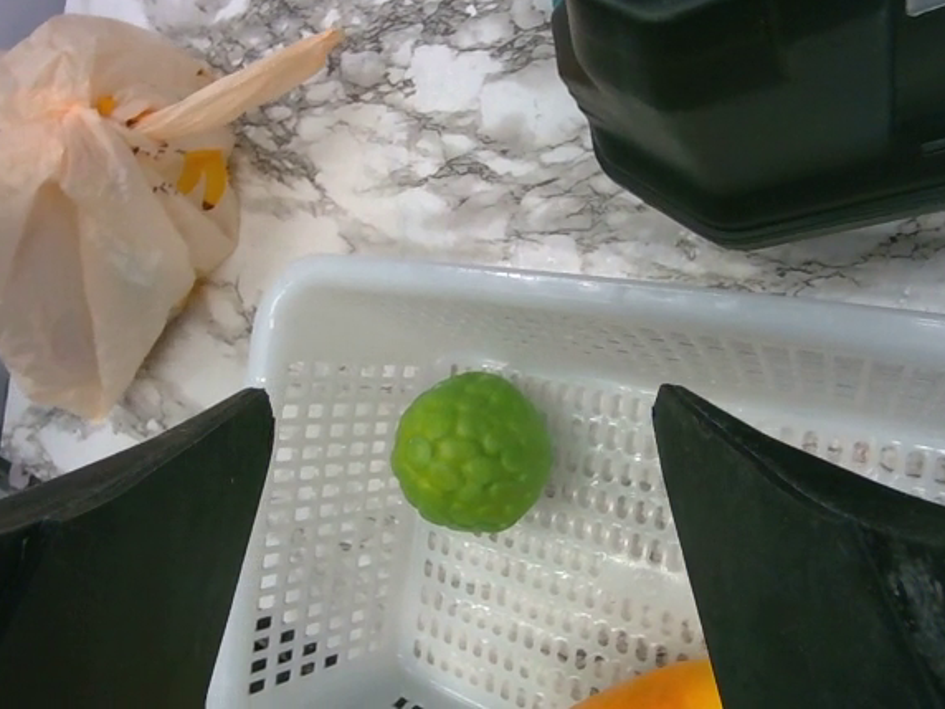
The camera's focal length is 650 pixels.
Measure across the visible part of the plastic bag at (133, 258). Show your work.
Physical size ≈ 24.6 cm
Opposite edges: (126, 387), (148, 32)
Size in pixels = sqrt((148 - 126)^2 + (387 - 32)^2) = 356 px
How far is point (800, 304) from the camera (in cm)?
18.9
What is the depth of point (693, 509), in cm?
12.1
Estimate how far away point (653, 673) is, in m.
0.274
